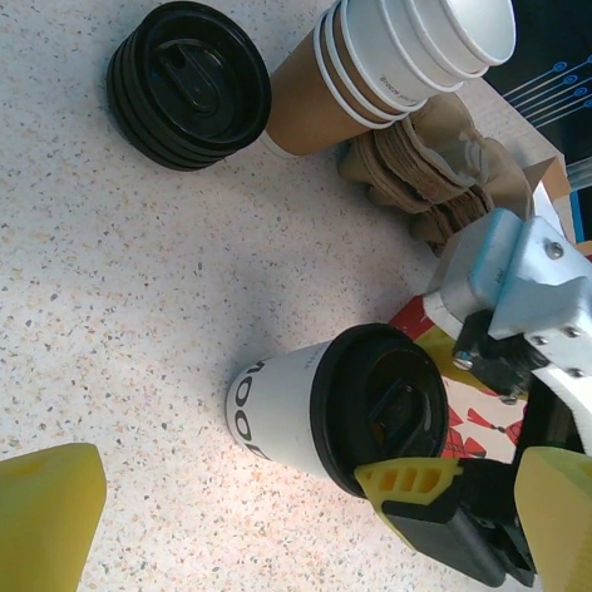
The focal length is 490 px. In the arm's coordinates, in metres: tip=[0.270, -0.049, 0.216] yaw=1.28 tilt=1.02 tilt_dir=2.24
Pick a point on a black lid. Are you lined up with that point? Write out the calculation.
Black lid: pixel (379, 396)
Going straight down, the gripper lands at: (28, 449)
Error right in the picture ≈ 0.127 m
Error up in the picture ≈ 0.026 m
Picture right, in the arm's axes = (cos(yaw), sin(yaw)) = (cos(1.28), sin(1.28)) = (0.287, 0.958)
Picture up, in the arm's axes = (-sin(yaw), cos(yaw)) = (-0.958, 0.287)
Move = error right × picture right + error up × picture up = 0.127 × (0.287, 0.958) + 0.026 × (-0.958, 0.287) = (0.012, 0.129) m
Target = tip + move = (0.270, -0.049) + (0.012, 0.129) = (0.282, 0.080) m
Distance to move = √(0.012² + 0.129²) = 0.130 m
Lined up (within 0.02 m)? 0.130 ≥ 0.02, so no
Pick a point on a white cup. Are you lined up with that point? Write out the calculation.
White cup: pixel (470, 26)
Going straight down, the gripper lands at: (28, 449)
Error right in the picture ≈ 0.136 m
Error up in the picture ≈ 0.215 m
Picture right, in the arm's axes = (cos(yaw), sin(yaw)) = (cos(1.28), sin(1.28)) = (0.287, 0.958)
Picture up, in the arm's axes = (-sin(yaw), cos(yaw)) = (-0.958, 0.287)
Move = error right × picture right + error up × picture up = 0.136 × (0.287, 0.958) + 0.215 × (-0.958, 0.287) = (-0.167, 0.192) m
Target = tip + move = (0.270, -0.049) + (-0.167, 0.192) = (0.103, 0.143) m
Distance to move = √((-0.167)² + 0.192²) = 0.254 m
Lined up (within 0.02 m)? 0.254 ≥ 0.02, so no
